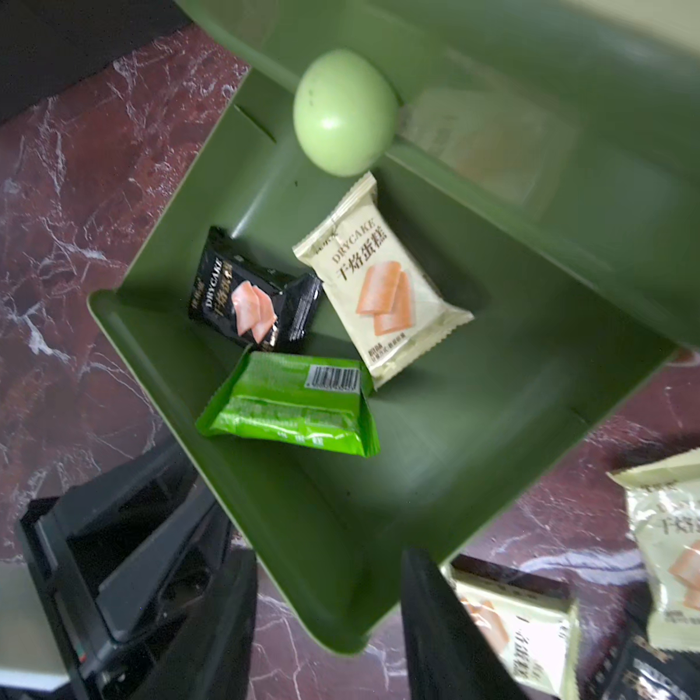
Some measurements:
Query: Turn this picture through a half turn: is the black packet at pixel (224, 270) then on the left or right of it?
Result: right
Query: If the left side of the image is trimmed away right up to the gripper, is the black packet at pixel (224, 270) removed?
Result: yes
